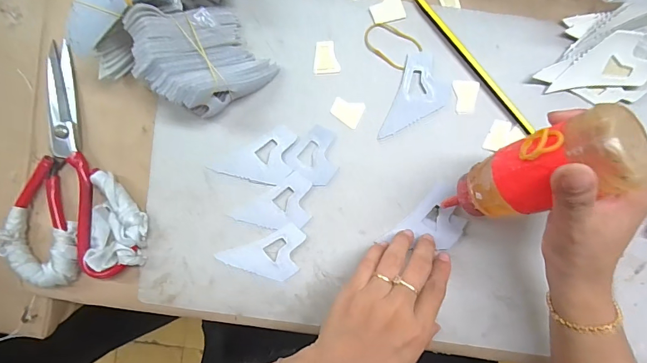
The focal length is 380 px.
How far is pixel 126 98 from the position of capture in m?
0.359

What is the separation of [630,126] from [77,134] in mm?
422

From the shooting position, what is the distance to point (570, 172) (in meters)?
0.200

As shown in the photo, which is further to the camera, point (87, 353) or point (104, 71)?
point (87, 353)

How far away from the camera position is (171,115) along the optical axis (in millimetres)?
357

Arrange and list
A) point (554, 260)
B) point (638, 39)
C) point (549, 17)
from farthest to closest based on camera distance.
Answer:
1. point (549, 17)
2. point (638, 39)
3. point (554, 260)

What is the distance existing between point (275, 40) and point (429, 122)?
0.158 metres

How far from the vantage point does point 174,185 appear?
358 mm

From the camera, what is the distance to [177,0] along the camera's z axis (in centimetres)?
32.5

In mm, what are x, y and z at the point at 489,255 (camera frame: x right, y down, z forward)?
(155, 69, 351)

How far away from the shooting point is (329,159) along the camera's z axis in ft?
1.149

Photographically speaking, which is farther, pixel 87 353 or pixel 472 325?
pixel 87 353

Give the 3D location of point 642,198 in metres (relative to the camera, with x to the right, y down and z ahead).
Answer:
(0.192, 0.010, 0.225)

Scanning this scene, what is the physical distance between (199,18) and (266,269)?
0.224 metres

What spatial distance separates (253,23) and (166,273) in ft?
0.795

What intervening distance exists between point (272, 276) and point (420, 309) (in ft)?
0.451

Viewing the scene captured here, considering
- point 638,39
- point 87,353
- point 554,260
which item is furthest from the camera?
point 87,353

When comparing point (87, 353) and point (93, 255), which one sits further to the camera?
point (87, 353)

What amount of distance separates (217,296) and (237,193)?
3.85 inches

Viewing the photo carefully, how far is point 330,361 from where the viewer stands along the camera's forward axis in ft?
0.878

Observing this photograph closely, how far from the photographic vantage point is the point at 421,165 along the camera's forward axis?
35.1 centimetres

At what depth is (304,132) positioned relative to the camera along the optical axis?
35.0 cm

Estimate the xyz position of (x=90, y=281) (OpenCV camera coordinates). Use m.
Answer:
(-0.219, 0.094, 0.365)
